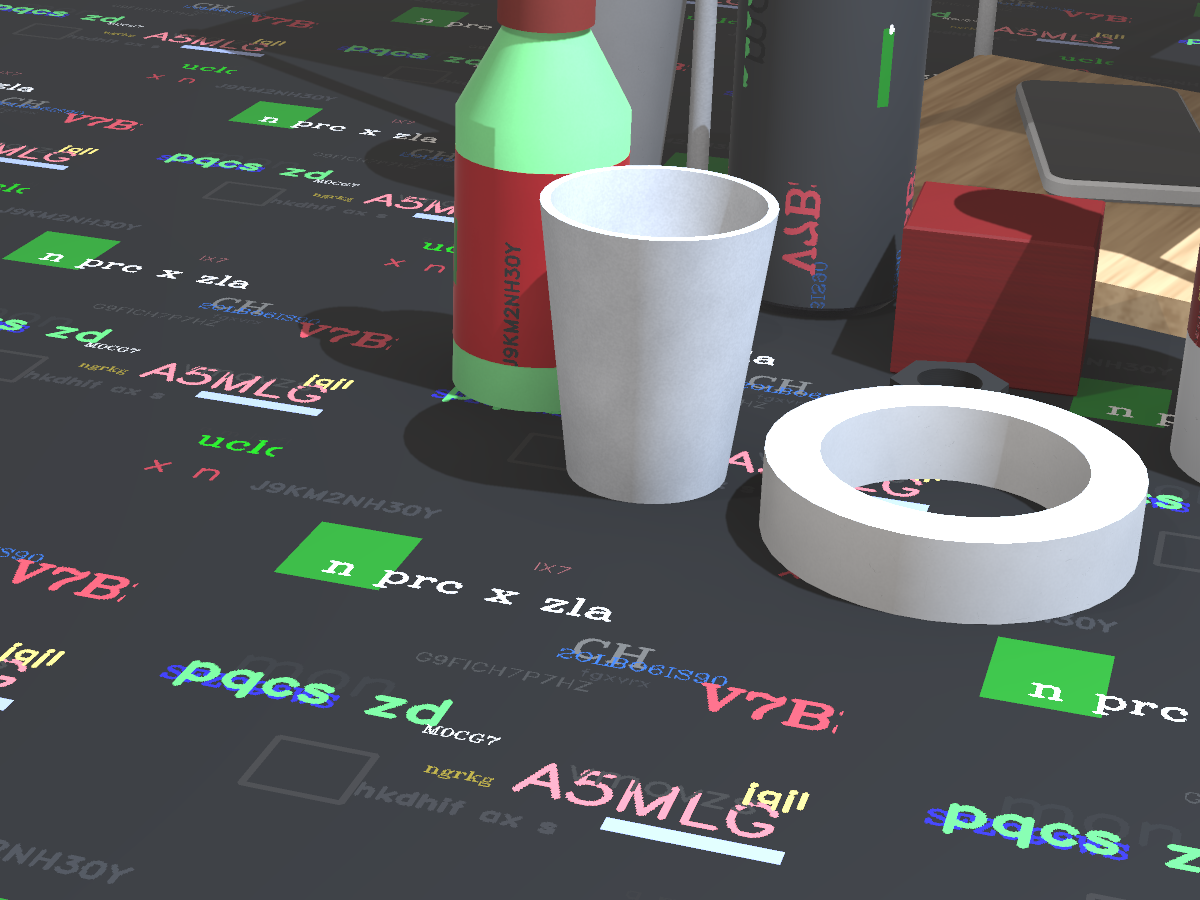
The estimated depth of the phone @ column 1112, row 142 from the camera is 0.97 metres.
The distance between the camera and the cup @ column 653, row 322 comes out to 0.66 metres.
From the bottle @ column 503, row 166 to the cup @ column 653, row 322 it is 0.09 metres.
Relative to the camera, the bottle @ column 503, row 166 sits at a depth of 0.72 metres.
